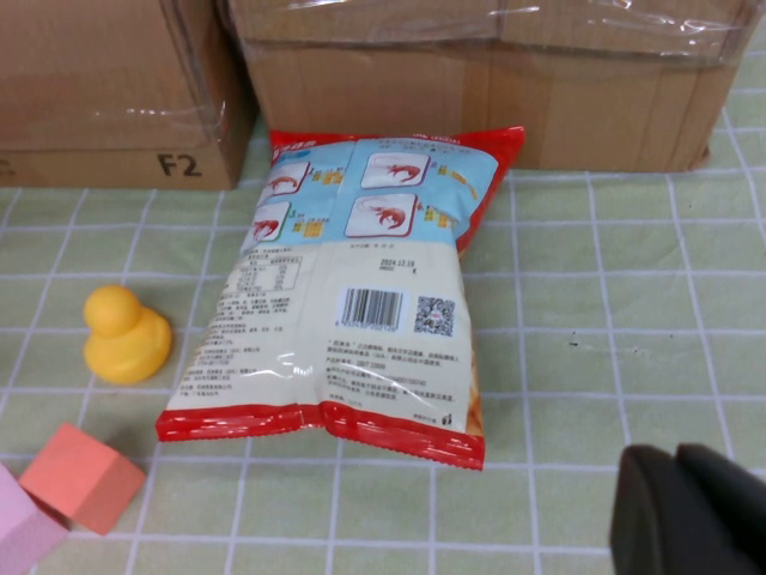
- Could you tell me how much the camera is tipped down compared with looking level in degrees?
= 53
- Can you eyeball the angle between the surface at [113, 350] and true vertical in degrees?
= 60
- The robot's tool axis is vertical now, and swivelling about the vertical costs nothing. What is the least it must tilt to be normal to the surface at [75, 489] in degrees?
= 7
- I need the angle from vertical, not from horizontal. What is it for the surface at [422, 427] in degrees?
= 43
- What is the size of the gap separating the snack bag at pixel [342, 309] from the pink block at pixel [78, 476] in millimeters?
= 17
